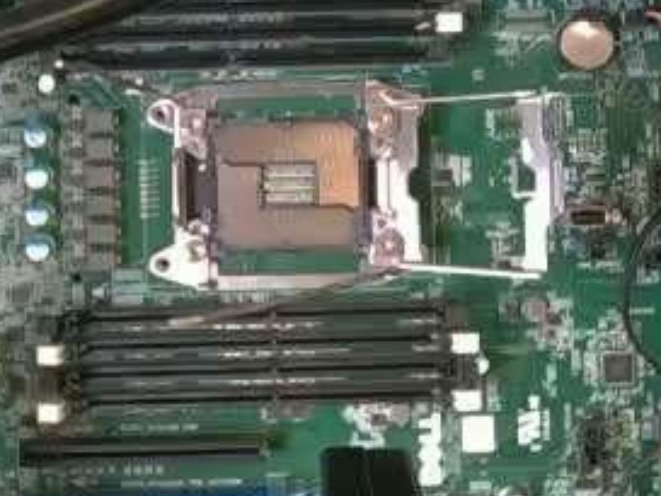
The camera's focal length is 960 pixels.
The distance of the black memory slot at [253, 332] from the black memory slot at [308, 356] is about 22 mm.
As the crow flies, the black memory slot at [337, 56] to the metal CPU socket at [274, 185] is 53 mm.
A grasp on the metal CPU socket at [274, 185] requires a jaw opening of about 86 mm.
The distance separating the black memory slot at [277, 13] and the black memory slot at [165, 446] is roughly 165 mm.
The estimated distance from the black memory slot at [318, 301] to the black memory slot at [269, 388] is 37 mm.
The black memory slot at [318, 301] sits 355 mm from the camera.
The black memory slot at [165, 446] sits 349 mm from the camera.
